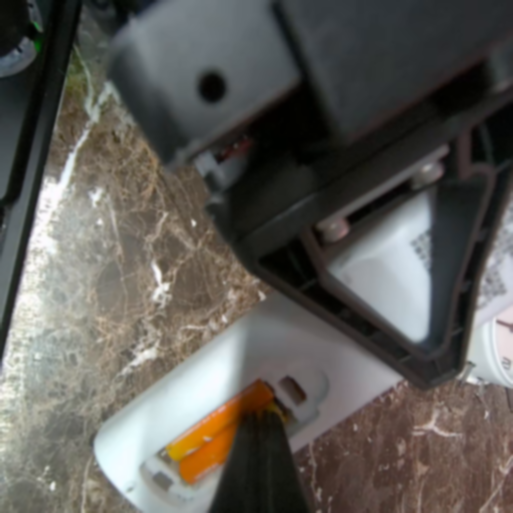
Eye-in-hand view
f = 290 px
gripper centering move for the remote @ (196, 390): 1.8 cm to the left; 1.1 cm up
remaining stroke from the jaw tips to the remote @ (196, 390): 0.6 cm
